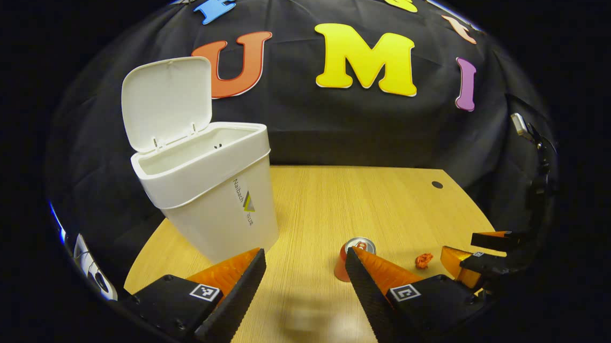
Point (380, 216) — depth?
A) 16 in
B) 65 in
C) 130 in
D) 33 in
A
Checking: how far is point (334, 86) from my camera right now?
A) 17 in
B) 9 in
A
Give me the depth of point (246, 121).
A) 20 in
B) 6 in
C) 11 in
A
does point (420, 166) exceed 50 in in distance from the camera
A) Yes
B) No
B
What is the direct line distance between point (420, 166) and point (380, 216)?
A) 24 in
B) 15 in
C) 9 in
B
